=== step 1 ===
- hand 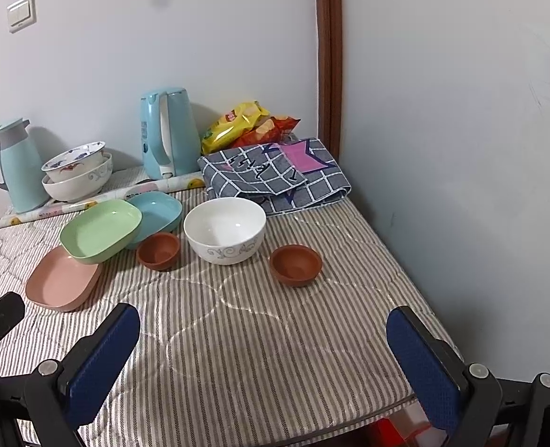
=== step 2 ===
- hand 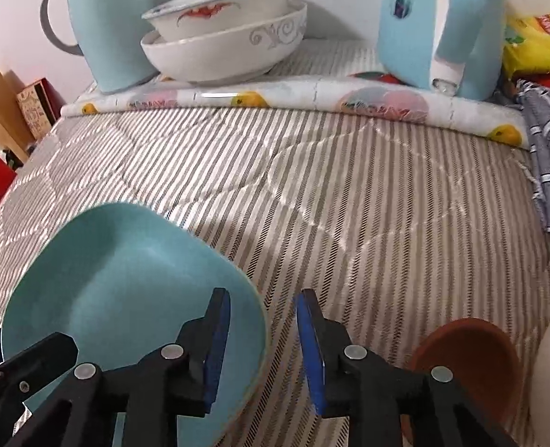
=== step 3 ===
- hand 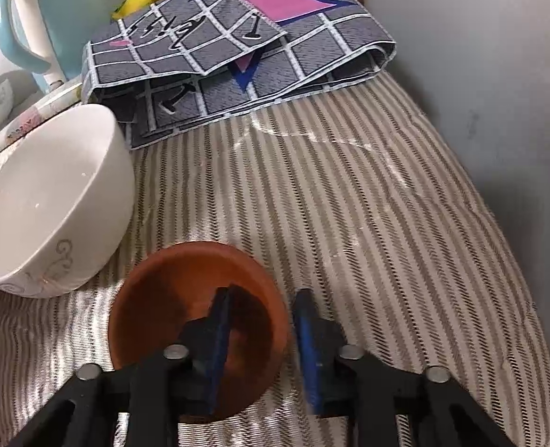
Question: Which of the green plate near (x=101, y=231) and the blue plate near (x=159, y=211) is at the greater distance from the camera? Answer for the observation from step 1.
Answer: The blue plate.

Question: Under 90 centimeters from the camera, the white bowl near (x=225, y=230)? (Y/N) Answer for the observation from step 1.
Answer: Y

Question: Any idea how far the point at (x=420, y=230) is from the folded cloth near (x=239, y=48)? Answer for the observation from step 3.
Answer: 18.1 centimeters or so.

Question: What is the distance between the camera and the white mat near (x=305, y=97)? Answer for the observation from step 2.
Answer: Around 24.0 centimeters.

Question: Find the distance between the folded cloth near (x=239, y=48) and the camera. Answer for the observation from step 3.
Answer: The camera is 19.3 centimeters from the folded cloth near (x=239, y=48).

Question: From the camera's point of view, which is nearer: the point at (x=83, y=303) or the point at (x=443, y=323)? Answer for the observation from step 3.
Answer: The point at (x=443, y=323) is closer.

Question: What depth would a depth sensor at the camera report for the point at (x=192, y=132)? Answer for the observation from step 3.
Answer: 19.6 centimeters or so.

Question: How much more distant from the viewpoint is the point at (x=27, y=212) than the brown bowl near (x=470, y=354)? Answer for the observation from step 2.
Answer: My estimate is 14.2 centimeters.

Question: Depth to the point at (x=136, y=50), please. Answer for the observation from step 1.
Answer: That's 56.3 centimeters.

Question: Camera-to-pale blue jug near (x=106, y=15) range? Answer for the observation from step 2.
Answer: Roughly 25.5 centimeters.

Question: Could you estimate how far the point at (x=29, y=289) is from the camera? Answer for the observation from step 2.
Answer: The camera is 13.0 centimeters from the point at (x=29, y=289).

